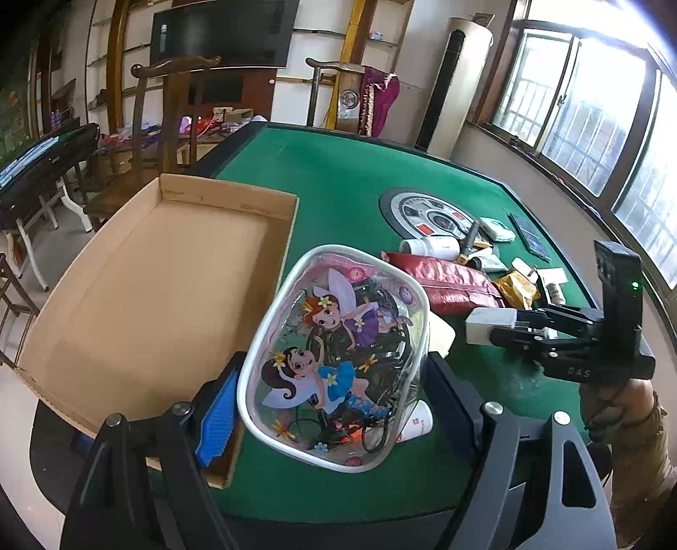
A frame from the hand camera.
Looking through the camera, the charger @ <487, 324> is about 22 cm away.
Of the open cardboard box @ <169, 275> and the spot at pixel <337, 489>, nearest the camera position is the spot at pixel <337, 489>.
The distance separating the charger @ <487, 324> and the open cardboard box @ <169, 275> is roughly 31 cm.
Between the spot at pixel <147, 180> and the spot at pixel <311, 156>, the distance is 81 cm.
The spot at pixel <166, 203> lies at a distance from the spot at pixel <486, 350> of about 44 cm.
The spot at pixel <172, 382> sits 16 cm from the camera.
